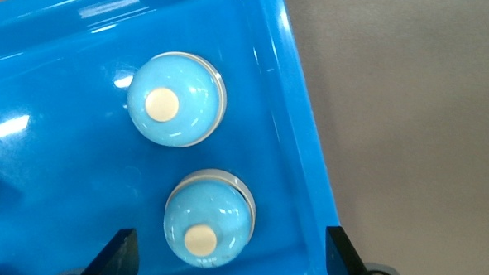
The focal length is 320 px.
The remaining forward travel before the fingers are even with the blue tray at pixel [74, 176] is 3.1 inches.
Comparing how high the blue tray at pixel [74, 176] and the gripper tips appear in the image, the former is higher.
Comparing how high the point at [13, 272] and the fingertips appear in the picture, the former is lower.
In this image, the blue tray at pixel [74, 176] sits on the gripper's left.
